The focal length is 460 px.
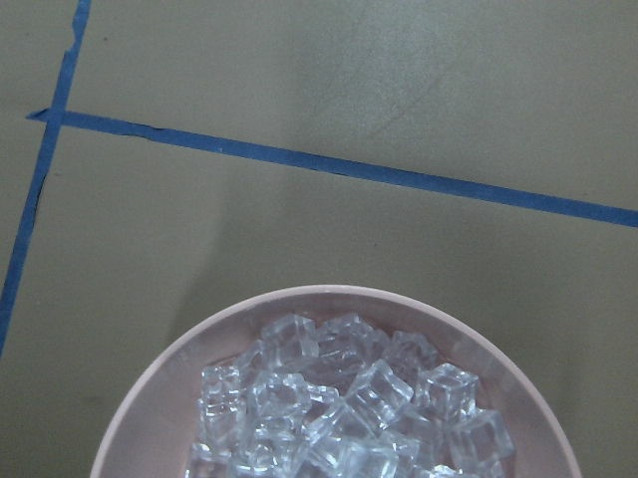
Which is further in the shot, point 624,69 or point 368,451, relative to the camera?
point 624,69

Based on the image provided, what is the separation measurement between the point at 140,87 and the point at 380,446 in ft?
0.864

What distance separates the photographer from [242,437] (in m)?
0.231

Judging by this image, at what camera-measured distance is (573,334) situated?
0.281 metres

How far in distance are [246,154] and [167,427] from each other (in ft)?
0.546

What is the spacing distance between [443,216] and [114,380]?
23.1 centimetres

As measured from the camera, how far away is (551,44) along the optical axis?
0.299 metres

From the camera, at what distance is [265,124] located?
0.300 metres

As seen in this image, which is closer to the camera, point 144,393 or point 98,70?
point 144,393

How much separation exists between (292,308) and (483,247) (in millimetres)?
137

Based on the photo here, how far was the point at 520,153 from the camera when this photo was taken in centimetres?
29.3

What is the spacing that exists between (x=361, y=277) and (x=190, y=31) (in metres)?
0.199

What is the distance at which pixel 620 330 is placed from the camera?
281 mm

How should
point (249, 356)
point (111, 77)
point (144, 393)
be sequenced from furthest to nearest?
point (111, 77) > point (249, 356) > point (144, 393)

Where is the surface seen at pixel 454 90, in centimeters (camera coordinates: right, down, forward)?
(8.6, -9.5, 29.8)

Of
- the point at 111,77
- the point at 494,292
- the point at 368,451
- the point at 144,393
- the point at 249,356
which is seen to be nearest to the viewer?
the point at 144,393

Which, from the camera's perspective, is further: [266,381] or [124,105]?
[124,105]

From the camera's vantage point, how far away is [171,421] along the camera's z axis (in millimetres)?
232

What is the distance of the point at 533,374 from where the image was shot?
0.280 m

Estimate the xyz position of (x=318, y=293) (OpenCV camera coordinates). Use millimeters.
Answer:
(-1, 23, 191)

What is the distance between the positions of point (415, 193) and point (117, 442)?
0.210 metres

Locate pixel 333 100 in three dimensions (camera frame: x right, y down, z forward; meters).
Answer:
(0.009, -0.090, 0.300)

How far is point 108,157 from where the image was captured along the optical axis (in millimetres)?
302
